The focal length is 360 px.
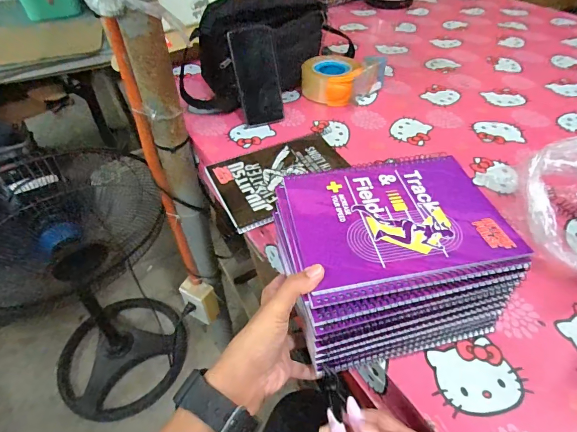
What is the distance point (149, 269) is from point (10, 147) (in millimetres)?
976

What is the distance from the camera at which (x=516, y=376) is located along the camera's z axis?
35.4 cm

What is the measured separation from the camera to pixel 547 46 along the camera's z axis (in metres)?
0.902

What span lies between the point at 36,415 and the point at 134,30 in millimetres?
1204

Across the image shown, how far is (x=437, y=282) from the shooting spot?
306 millimetres

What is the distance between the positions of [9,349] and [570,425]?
1506 millimetres

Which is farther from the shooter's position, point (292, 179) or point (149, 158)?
point (149, 158)

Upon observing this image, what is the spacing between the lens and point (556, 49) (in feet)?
2.934

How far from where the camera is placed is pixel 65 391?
1.144 meters

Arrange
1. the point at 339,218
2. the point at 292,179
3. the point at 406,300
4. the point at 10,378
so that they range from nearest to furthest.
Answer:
the point at 406,300
the point at 339,218
the point at 292,179
the point at 10,378

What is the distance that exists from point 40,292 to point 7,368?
17.17 inches

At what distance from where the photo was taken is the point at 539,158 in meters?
0.417

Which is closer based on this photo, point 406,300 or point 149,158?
point 406,300

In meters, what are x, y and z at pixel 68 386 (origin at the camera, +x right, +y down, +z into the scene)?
(-0.715, 0.554, 1.167)

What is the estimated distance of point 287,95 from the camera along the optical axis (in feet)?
2.452

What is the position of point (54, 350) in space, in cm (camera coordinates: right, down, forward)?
(-78.8, 45.6, 121.1)

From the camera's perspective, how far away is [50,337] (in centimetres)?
123.6

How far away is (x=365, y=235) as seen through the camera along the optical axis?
0.336m

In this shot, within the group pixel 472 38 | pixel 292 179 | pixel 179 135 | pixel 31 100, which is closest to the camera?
pixel 292 179

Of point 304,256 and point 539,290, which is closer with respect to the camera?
point 304,256

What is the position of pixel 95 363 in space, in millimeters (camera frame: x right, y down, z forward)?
(-633, 481, 1175)

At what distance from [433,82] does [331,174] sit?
528 millimetres

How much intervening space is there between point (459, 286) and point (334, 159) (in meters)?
0.318
